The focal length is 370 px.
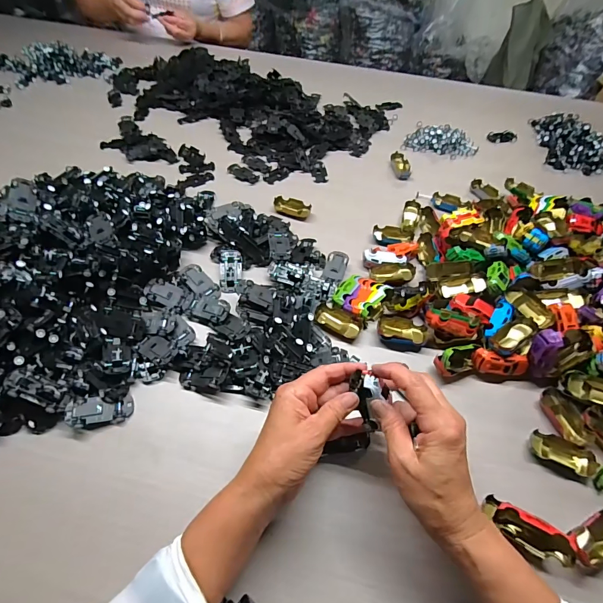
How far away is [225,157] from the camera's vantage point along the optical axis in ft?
2.34

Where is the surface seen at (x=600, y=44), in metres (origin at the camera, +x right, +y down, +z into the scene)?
(1.405, -1.210, 1.728)

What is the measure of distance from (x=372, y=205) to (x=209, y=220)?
288mm

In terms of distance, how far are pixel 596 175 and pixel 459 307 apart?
1.723ft

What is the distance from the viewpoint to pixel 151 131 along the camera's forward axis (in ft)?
2.49

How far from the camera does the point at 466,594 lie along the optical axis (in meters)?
0.31

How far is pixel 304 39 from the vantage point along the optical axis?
2020mm

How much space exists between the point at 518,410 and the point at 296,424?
0.948 ft

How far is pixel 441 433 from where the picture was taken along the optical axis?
11.32 inches

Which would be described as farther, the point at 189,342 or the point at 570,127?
the point at 570,127

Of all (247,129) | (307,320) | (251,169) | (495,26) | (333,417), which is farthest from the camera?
(495,26)

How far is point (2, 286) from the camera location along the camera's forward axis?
0.41m

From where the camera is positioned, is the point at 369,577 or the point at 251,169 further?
the point at 251,169

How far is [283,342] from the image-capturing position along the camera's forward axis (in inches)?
17.19

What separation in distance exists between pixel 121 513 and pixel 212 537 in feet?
0.47

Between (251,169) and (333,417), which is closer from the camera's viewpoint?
(333,417)

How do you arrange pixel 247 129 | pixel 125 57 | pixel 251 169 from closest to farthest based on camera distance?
pixel 251 169 → pixel 247 129 → pixel 125 57

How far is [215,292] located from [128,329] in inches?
4.74

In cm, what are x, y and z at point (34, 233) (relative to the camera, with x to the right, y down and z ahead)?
(-33.7, -8.6, 46.5)

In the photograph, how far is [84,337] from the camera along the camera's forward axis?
0.43 meters

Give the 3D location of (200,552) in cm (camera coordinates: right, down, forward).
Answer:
(-7.5, 18.7, 27.4)

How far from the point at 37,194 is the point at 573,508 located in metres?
0.75

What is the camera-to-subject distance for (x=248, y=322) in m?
0.47
